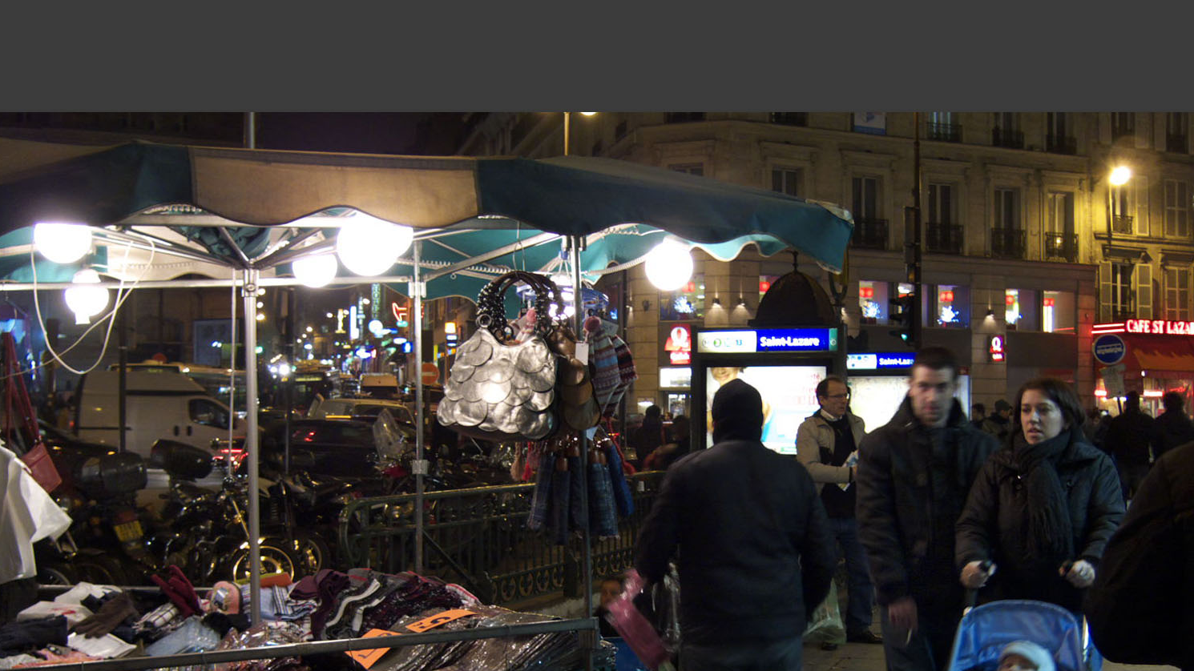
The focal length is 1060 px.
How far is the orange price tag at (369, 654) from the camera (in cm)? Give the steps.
Opposite edges: (394, 631), (361, 667)
Actual span ≈ 24.3 cm
Span in the image = √((394 - 361)² + (667 - 631)²) = 49 px
Depth = focal length × actual span / span in the image = 1060 × 24.3 / 49 = 525.7 cm
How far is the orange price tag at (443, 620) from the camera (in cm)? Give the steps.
Opposite edges: (407, 632), (469, 609)
Actual span ≈ 34.5 cm
Span in the image = √((469 - 407)² + (632 - 609)²) = 66 px
Depth = focal length × actual span / span in the image = 1060 × 34.5 / 66 = 554.1 cm
